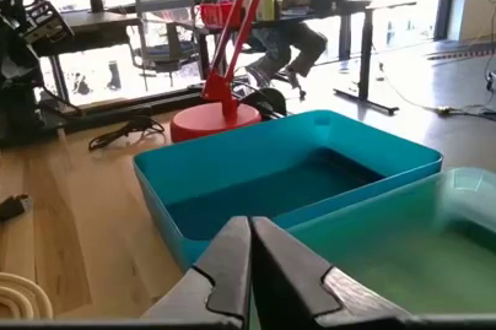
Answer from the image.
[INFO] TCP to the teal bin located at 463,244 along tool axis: 20.0 cm
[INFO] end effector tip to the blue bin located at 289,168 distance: 40.6 cm
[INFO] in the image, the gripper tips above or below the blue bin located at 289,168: below
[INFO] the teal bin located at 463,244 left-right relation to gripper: right
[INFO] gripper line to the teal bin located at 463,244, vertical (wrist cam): 13.0 cm down
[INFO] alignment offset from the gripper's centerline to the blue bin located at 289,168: 8.1 cm right, then 12.9 cm down
